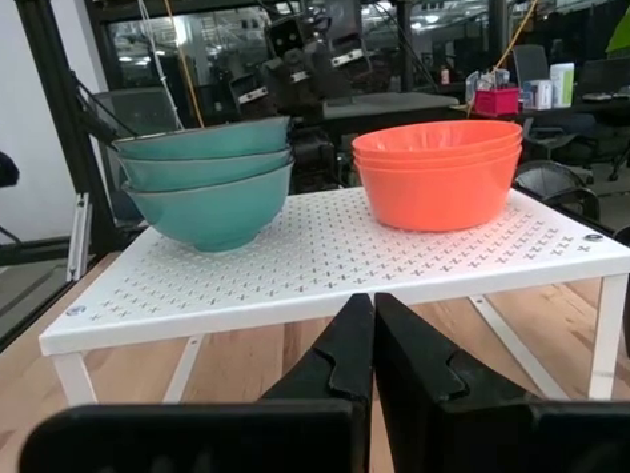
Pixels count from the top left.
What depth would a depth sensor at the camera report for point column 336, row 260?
~28 centimetres.

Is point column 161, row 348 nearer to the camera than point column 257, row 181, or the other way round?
Point column 257, row 181.

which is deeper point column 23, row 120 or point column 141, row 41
Point column 141, row 41.

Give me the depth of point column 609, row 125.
~346 centimetres.

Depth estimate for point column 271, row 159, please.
~29 centimetres.

